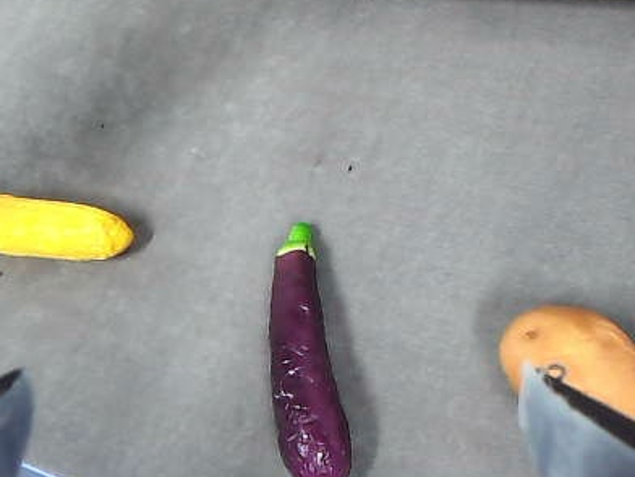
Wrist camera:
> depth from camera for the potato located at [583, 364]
0.357 metres
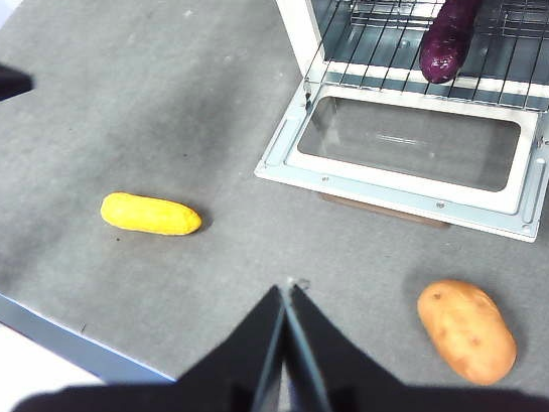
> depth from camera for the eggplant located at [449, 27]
0.432 metres
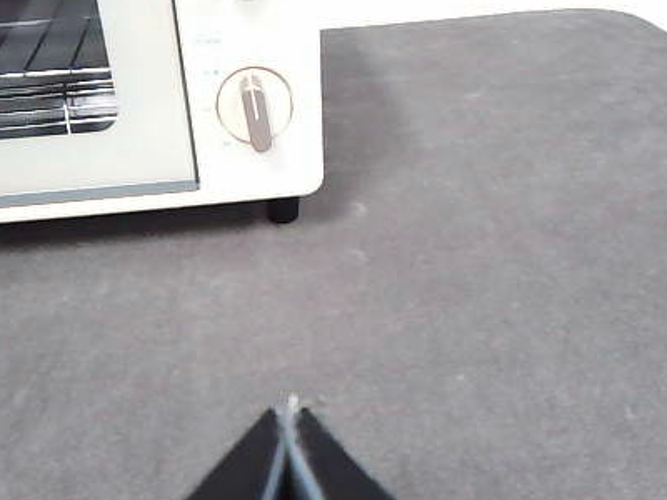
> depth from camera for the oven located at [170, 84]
0.356 metres
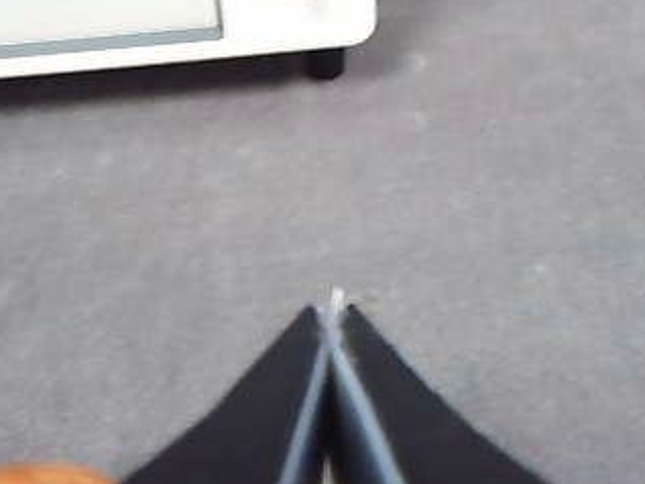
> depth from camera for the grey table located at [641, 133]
0.375 metres
